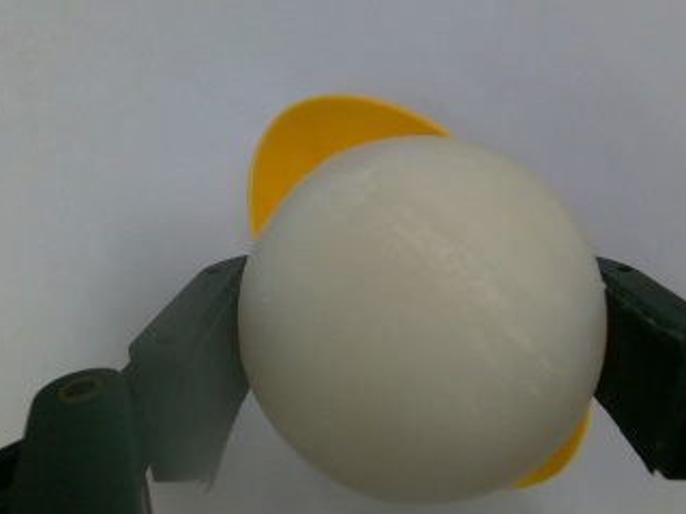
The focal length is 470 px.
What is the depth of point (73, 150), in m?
0.211
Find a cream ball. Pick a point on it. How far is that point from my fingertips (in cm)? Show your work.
Where the fingertips would meet: at (409, 283), depth ≈ 11.2 cm
Cream ball: at (421, 315), depth ≈ 7.1 cm
Ahead = object depth − fingertip depth = 7.1 − 11.2 = -4.1 cm
Right of the fingertips ≈ -0.1 cm
Down from the fingertips ≈ 0.2 cm
Total distance = √(ahead² + right² + down²) = √((-4.1)² + (-0.1)² + 0.2²) = 4.1 cm
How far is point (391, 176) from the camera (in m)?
0.076
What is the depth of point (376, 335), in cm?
7.1
